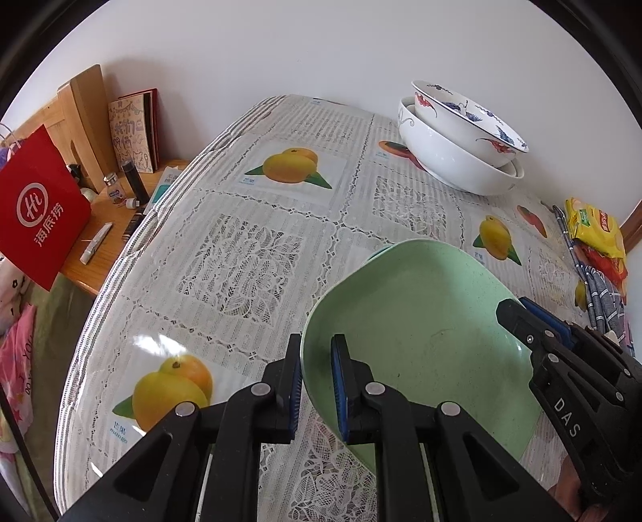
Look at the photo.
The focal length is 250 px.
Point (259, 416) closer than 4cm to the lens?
No.
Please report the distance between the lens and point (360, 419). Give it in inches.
I'd say 3in.
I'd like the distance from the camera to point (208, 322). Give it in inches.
The camera is 6in from point (208, 322).
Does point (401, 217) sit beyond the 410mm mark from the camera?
No.
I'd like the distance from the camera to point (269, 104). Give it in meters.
0.32m.
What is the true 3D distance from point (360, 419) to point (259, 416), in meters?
The distance is about 0.03m.
